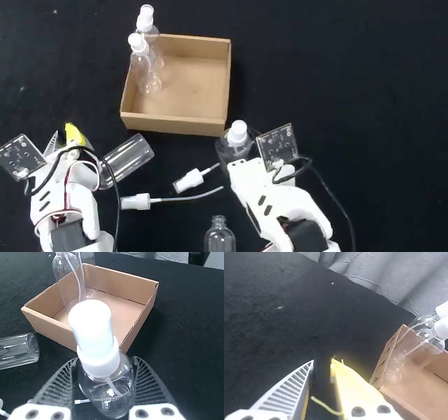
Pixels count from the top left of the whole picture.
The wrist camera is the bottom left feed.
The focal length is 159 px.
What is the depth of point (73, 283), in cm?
26.1
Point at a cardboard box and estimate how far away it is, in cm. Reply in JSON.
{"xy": [46, 324], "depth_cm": 21.6}
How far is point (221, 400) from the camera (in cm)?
18.6
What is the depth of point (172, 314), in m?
0.272
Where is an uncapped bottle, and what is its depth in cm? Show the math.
Location: (17, 350)
Edges: (14, 335), (21, 365)
Apparent size = sqrt((21 - 14)^2 + (365 - 335)^2) = 31 px
Real size ≈ 4.1 cm
Depth = focal length * real size / apparent size = 159 * 4.1 / 31 = 21.0 cm
